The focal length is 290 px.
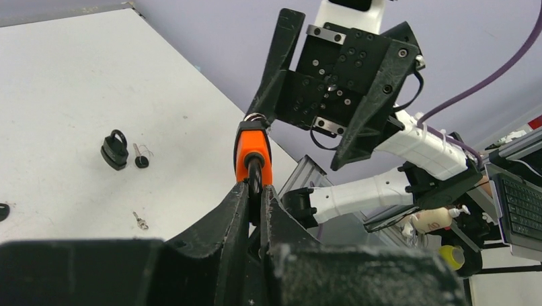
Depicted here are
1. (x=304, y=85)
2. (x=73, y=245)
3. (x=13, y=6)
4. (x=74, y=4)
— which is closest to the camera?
(x=73, y=245)

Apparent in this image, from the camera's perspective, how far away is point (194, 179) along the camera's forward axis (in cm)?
66.4

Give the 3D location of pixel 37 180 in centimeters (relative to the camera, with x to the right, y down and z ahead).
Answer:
(-39.9, 4.8, 48.4)

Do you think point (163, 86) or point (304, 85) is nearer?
point (304, 85)

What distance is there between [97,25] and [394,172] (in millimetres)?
813

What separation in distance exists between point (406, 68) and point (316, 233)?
0.62 meters

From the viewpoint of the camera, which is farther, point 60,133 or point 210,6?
point 210,6

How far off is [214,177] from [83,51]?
0.44 meters

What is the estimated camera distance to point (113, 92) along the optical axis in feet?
2.19

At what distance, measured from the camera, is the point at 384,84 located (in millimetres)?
229

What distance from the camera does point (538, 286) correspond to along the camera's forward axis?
2.11 metres

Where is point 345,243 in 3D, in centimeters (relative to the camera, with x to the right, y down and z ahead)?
(21.2, 25.9, 82.7)

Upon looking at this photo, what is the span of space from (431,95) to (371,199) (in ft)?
1.19

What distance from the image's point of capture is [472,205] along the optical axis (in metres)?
1.07

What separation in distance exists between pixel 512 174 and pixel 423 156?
37.2 centimetres

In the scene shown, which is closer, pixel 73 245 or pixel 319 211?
pixel 73 245

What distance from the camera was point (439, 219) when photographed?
108.2 centimetres

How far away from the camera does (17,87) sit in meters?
0.55

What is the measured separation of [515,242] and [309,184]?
1.589 feet

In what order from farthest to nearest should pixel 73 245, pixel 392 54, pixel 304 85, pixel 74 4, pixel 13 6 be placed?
pixel 74 4, pixel 13 6, pixel 304 85, pixel 392 54, pixel 73 245

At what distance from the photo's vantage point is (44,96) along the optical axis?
22.49 inches

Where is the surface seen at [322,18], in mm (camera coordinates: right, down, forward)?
(47, -124, 269)

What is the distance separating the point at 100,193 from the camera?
20.87 inches
